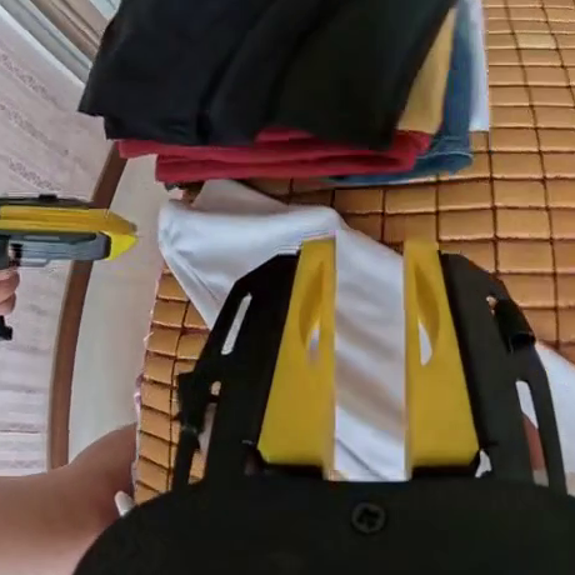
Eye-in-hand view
Could you figure out which of point (356,173) and point (441,93) is farther away? Point (356,173)
Need to know if point (328,9) is further from the camera than point (154,48). True or false? False
Work out which of point (374,15) and point (558,254) is closer to the camera. Point (374,15)
Tell me the distance from the viewpoint to point (369,374). Roughly 23.1 centimeters
How far apart are point (374,15) and point (441,93) in real space, point to point? Roughly 5.7 centimeters
Let me check the distance from point (356,173) to point (154,48). Roughly 16.2 centimeters
